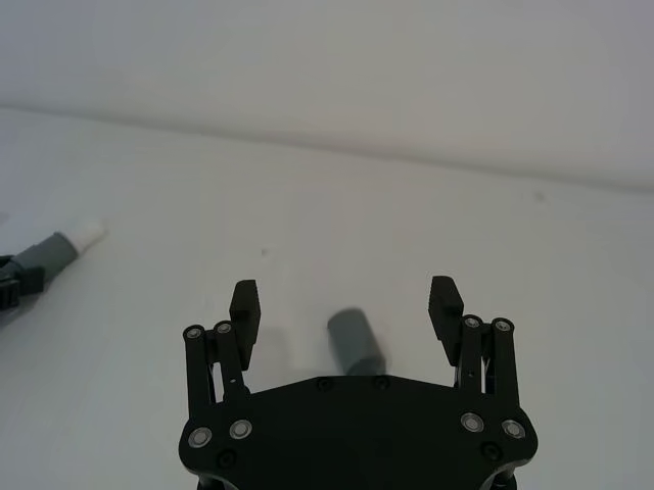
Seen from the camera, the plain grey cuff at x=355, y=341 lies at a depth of 25.8 centimetres.
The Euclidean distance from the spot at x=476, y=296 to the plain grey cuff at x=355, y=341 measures 10.2 centimetres.
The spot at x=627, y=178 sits 38.3 centimetres from the camera.
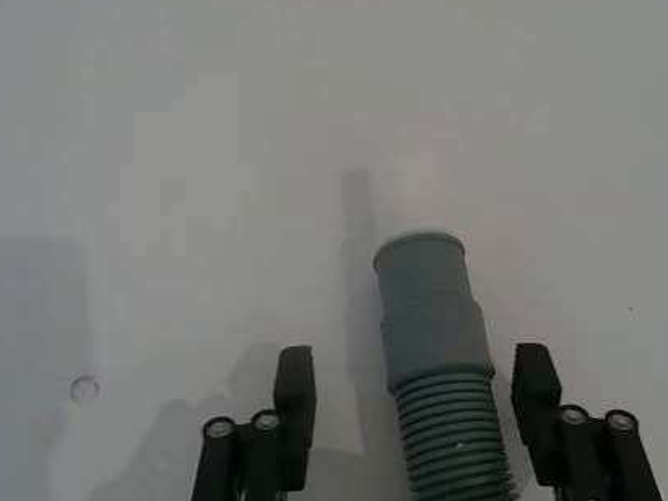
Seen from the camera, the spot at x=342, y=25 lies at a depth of 21.9 centimetres.
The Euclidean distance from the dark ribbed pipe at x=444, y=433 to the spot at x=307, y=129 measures 10.4 centimetres.
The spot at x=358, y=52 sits 21.5 centimetres from the camera.
